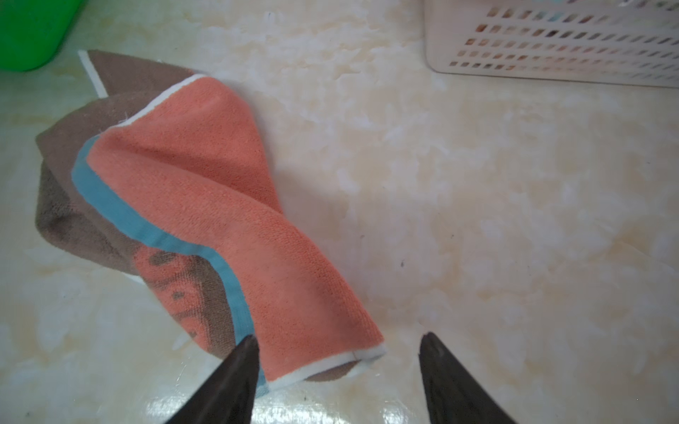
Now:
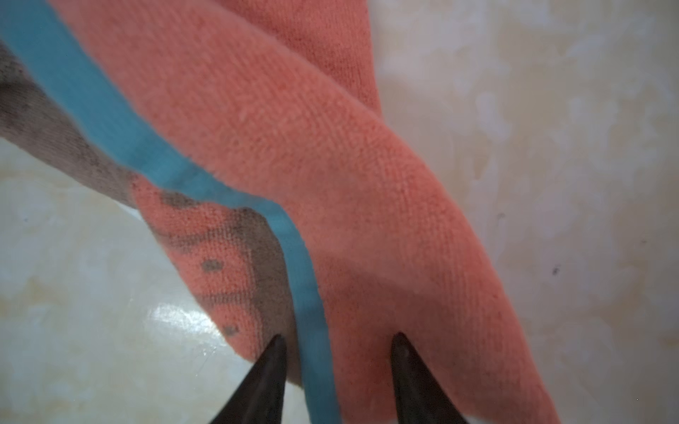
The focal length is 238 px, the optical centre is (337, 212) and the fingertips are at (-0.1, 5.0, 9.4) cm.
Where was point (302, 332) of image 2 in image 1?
[236, 328]
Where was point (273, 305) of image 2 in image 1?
[218, 316]
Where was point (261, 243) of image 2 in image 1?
[208, 278]
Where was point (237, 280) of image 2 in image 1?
[192, 301]
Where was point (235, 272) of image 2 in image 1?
[191, 297]
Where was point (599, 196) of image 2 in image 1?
[419, 214]
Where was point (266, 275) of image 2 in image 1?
[212, 297]
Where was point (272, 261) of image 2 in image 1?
[216, 289]
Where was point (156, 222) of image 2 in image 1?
[146, 276]
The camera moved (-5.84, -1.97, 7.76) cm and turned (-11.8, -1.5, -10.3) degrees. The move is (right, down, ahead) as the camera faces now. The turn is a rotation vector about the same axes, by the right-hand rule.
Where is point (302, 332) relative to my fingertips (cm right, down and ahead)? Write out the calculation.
In image 1: (236, 328)
Lens distortion: small
With the camera's turn undone = (236, 328) rotated by (11.8, 1.5, 10.3) degrees = (236, 254)
Shift in y = 254 - 332 = -78 px
Pixels from centre = 254 - 212 = 42 px
Depth = (focal length * move down - pixels from centre * move ahead) / shift = (238 * (-1.97) - 42 * 7.76) / (-78) = (-468.86 - 325.92) / (-78) = -794.78 / (-78) = 10.2 cm
Right of the camera: about -1.5 cm
Down from the camera: about 4.8 cm
From the fingertips = (right, down, depth) - fingertips = (-1.5, 4.8, 10.2) - (-0.1, 5.0, 9.4) = (-1.4, -0.2, 0.8) cm
Would the fingertips close on that exact spot? maybe
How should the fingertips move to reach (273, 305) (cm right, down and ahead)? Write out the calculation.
In image 1: (218, 316)
Lens distortion: small
With the camera's turn undone = (218, 316) rotated by (11.8, 1.5, 10.3) degrees = (221, 241)
Shift in y = 241 - 305 = -64 px
Pixels from centre = 241 - 212 = 29 px
Depth = (focal length * move down - pixels from centre * move ahead) / shift = (238 * (-1.97) - 29 * 7.76) / (-64) = (-468.86 - 225.04) / (-64) = -693.9 / (-64) = 10.8 cm
Right of the camera: about -2.9 cm
Down from the camera: about 4.0 cm
From the fingertips = (right, down, depth) - fingertips = (-2.9, 4.0, 10.8) - (-0.1, 5.0, 9.4) = (-2.8, -1.0, 1.4) cm
Would the fingertips close on that exact spot? no
